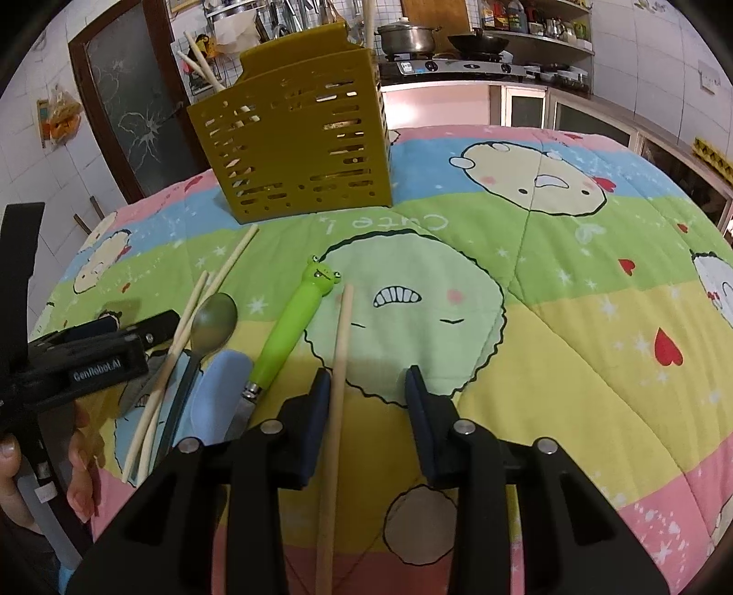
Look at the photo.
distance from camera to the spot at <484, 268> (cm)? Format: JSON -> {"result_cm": 15.6}
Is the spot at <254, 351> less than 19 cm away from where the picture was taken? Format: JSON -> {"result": true}
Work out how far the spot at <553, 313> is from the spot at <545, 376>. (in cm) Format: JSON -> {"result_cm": 3.8}
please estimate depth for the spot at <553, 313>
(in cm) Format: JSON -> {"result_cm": 12.7}
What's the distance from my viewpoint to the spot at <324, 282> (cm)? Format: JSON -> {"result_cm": 15.5}
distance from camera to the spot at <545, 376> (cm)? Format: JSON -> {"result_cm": 10.8}
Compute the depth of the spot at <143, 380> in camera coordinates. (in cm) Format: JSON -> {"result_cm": 14.4}
